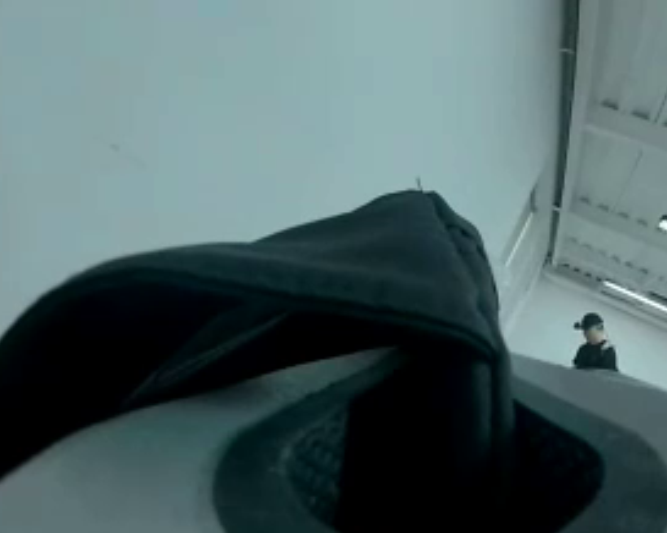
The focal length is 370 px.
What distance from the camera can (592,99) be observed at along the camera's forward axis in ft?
6.681

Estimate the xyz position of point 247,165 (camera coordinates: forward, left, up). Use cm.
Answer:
(62.3, 15.0, 16.6)

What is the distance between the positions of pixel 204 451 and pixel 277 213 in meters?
0.683

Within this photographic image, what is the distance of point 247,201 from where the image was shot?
0.665m

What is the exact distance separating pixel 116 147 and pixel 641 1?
2.258 meters

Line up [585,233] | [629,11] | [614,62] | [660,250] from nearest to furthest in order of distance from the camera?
[629,11] < [614,62] < [660,250] < [585,233]

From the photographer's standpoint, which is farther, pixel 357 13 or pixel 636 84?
pixel 636 84

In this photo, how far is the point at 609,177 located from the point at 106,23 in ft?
12.486

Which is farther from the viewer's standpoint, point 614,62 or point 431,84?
point 614,62

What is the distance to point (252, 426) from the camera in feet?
0.259

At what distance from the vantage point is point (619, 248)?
3.842 m

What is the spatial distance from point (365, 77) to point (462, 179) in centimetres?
79.7

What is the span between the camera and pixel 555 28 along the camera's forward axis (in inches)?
55.98

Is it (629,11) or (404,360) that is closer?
(404,360)

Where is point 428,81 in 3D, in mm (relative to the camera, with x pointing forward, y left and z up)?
(873, -242, 490)

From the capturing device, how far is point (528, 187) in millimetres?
2358

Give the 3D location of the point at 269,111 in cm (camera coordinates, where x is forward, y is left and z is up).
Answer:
(59.4, 11.6, 25.5)

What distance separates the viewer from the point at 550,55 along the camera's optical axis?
1521 millimetres

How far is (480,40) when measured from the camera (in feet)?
3.133

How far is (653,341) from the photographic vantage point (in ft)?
14.501

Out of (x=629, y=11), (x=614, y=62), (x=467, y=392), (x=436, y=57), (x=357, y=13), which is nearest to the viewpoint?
(x=467, y=392)

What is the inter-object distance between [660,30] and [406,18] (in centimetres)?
177.2

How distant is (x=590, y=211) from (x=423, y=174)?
359.4 cm
